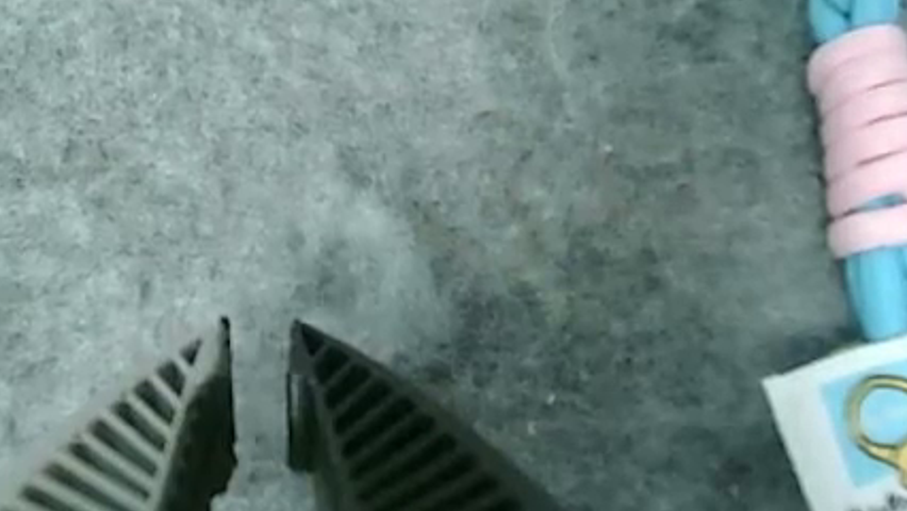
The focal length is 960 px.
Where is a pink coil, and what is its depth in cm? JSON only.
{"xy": [882, 137], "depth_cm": 12.9}
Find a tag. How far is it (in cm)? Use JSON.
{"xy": [891, 477], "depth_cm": 12.5}
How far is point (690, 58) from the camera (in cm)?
14.3
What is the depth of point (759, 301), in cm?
13.6
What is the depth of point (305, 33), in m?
0.15
